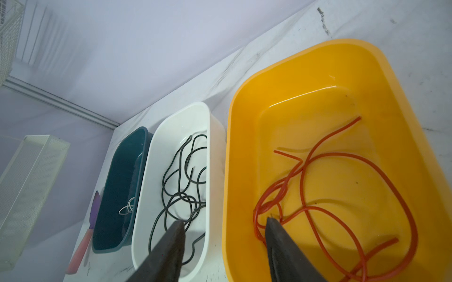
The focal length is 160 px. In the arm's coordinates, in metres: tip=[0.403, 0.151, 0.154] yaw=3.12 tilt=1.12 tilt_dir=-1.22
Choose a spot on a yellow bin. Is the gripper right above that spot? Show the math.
Yellow bin: at (318, 61)
Where the gripper would land: (289, 230)
Offset right in the image ≈ 0.084 m
Offset up in the image ≈ 0.164 m
Image right, in the arm's axes = (cos(yaw), sin(yaw)) = (cos(3.12), sin(3.12)) = (-1.000, 0.022)
Image up, in the arm's axes = (-sin(yaw), cos(yaw)) = (-0.022, -1.000)
Move = offset right × image right + offset up × image up = 0.084 × (-1.000, 0.022) + 0.164 × (-0.022, -1.000) = (-0.088, -0.162) m
New position = tip + move = (0.403, 0.151) + (-0.088, -0.162) = (0.315, -0.011) m
Length of the move = √((-0.088)² + (-0.162)²) = 0.184 m
Lined up (within 0.02 m)? 0.184 ≥ 0.02, so no
